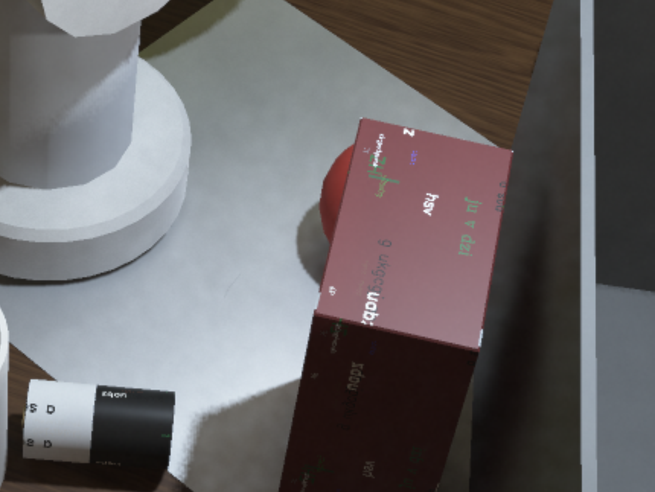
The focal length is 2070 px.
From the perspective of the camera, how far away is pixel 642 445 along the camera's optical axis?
2.997ft

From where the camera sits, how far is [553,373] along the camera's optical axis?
71.2cm

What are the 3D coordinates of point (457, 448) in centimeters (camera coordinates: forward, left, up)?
(90.4, -5.7, -8.8)

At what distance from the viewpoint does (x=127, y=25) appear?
83.7cm

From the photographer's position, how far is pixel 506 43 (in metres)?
1.070

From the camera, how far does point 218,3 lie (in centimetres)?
106.1

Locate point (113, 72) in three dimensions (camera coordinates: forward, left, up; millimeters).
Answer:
(884, 91, 74)

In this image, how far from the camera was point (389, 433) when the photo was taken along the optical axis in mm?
772

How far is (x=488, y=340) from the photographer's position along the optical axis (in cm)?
89.7

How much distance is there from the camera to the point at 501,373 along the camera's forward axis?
840mm

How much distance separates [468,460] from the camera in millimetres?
900
